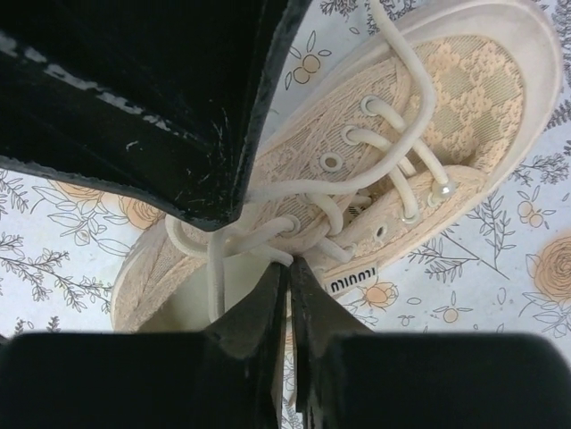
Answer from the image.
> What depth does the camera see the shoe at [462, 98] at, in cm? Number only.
17.5
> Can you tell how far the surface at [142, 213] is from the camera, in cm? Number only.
21.7
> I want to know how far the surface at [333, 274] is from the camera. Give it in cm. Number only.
15.8
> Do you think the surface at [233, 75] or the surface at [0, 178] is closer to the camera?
surface at [233, 75]
